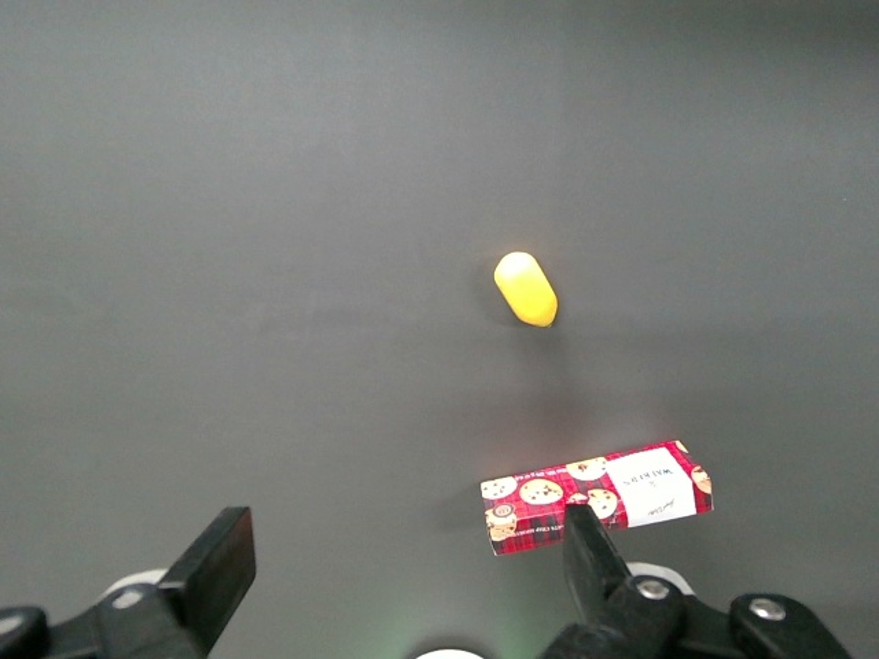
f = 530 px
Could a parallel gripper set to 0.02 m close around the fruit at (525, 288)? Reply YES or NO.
NO.
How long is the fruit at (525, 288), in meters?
0.088 m.
